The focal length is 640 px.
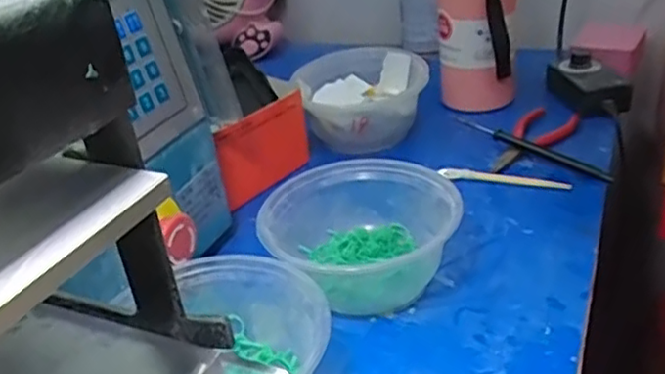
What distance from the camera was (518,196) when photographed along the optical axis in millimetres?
537

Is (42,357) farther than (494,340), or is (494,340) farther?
(494,340)

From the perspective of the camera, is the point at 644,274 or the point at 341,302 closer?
the point at 341,302

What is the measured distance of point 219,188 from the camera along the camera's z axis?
0.49 meters

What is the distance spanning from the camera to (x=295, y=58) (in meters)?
0.89

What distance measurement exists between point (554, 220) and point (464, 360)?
171 millimetres

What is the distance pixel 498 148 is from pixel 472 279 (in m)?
0.19

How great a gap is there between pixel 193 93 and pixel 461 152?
10.84 inches

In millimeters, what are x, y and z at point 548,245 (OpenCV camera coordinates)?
(160, 43, 477)

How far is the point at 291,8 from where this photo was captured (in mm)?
1002

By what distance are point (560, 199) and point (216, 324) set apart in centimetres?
40.3

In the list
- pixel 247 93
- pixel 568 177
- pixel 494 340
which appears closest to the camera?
pixel 494 340

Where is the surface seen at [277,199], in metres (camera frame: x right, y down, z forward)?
(-0.040, 0.009, 0.461)

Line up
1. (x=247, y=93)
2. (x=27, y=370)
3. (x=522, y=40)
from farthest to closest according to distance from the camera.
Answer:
1. (x=522, y=40)
2. (x=247, y=93)
3. (x=27, y=370)

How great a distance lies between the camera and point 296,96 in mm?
586

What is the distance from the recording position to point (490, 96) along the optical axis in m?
0.66

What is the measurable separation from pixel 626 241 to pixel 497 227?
312mm

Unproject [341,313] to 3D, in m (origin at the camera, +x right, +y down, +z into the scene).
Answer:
(0.006, 0.084, 0.427)

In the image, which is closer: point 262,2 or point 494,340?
point 494,340

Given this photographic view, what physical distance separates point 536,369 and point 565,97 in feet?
1.21

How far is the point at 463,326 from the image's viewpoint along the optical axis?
41.1 cm

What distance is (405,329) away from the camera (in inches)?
16.33

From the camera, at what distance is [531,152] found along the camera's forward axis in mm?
572
